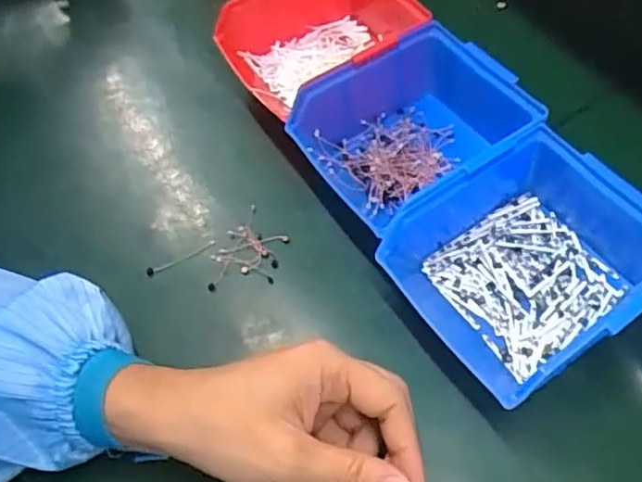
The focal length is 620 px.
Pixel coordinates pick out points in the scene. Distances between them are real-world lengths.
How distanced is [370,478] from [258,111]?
0.312m

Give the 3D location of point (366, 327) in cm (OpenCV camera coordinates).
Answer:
(2.9, 5.6, 40.1)

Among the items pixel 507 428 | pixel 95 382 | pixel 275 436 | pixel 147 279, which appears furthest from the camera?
pixel 147 279

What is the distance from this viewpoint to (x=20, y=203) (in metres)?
0.496

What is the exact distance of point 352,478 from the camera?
295mm

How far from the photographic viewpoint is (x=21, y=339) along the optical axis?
32.5cm

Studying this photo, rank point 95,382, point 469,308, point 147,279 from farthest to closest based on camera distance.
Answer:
point 147,279, point 469,308, point 95,382

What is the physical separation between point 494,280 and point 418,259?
0.167 feet

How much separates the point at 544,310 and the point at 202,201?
25.6 cm

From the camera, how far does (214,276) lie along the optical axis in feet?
1.402

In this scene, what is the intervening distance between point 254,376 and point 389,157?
8.05 inches

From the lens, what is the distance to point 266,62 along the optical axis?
0.512m

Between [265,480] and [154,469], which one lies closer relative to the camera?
[265,480]

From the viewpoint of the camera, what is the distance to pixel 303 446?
29.2cm

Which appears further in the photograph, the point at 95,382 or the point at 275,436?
the point at 95,382

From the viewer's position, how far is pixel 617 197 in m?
0.349

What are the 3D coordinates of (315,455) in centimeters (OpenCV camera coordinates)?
(-0.2, 10.1, 29.3)

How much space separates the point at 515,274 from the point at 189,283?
0.715 feet

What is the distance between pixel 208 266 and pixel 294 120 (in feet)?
0.382

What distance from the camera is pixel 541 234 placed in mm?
408

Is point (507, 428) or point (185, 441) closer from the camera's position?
point (185, 441)

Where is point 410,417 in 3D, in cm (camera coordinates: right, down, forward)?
(4.5, 8.8, 30.6)

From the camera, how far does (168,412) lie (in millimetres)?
301
